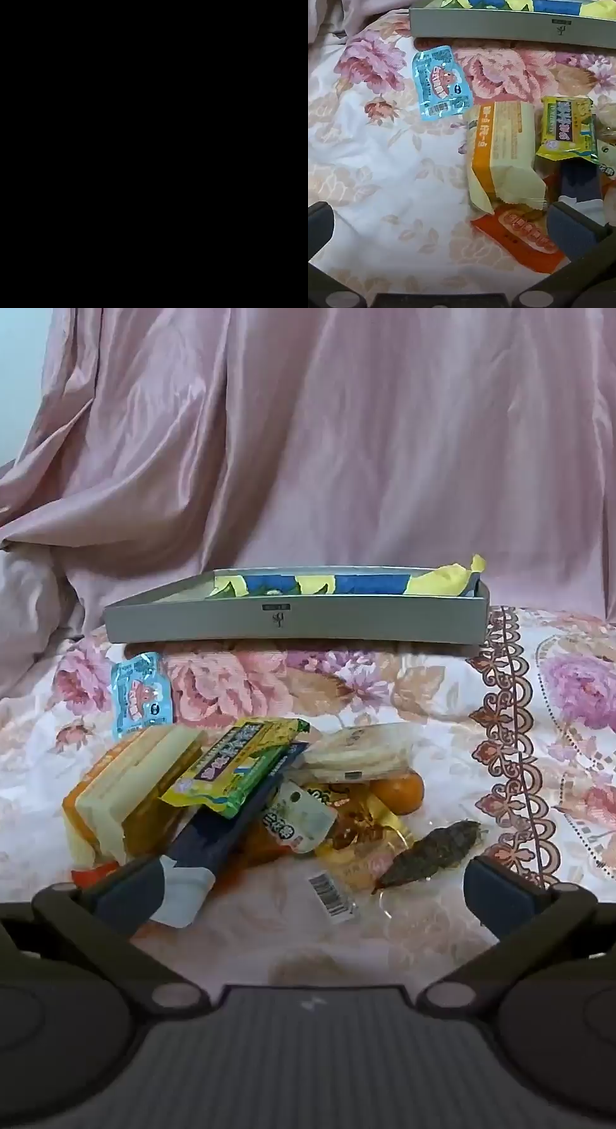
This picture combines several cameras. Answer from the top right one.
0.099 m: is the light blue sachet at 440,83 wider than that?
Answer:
No
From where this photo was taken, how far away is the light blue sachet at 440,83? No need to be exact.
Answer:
40 cm
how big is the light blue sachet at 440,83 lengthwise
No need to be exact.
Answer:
9 cm
